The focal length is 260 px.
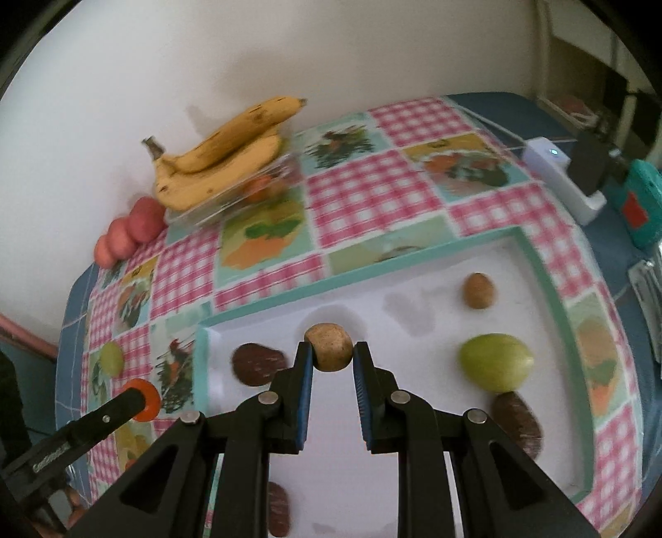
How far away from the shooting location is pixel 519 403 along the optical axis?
11.4cm

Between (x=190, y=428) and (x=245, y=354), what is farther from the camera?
(x=245, y=354)

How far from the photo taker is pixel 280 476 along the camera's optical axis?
15.5 centimetres

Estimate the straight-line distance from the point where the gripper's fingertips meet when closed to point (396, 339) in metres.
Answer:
0.069

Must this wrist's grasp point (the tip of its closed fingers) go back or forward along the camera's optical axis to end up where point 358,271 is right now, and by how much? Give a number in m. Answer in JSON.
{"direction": "forward", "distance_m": 0.053}

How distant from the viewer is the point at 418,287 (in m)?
0.189

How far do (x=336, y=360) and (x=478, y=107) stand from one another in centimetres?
41.9

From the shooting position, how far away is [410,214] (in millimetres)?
214

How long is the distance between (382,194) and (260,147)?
5.64 inches

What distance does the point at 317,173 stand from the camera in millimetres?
289

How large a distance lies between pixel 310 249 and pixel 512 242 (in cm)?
17.8

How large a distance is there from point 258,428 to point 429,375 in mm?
136

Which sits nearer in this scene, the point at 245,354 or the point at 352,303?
the point at 245,354

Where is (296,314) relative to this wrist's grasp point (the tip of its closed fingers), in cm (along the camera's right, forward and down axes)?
(-2.9, 8.1, -1.1)

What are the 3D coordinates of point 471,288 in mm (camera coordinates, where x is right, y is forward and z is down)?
(99, 158, 3)

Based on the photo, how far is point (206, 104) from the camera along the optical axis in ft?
0.903

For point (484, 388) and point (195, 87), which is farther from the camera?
point (195, 87)

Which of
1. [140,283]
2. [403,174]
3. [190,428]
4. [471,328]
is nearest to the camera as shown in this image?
[190,428]

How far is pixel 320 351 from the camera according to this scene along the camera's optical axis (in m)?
0.110

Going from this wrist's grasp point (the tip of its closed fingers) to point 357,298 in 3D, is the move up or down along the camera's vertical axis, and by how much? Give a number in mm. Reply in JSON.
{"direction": "up", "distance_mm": 25}

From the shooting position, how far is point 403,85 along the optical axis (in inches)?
11.57

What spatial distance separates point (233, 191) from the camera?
0.243 meters

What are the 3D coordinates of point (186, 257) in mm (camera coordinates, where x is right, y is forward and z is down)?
(-187, 293, -35)

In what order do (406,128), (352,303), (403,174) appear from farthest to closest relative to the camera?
(406,128), (403,174), (352,303)

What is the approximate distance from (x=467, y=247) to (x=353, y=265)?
9.5 cm

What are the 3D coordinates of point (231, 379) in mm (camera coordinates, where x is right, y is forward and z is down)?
(-87, 203, 84)

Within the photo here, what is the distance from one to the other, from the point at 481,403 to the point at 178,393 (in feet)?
0.915
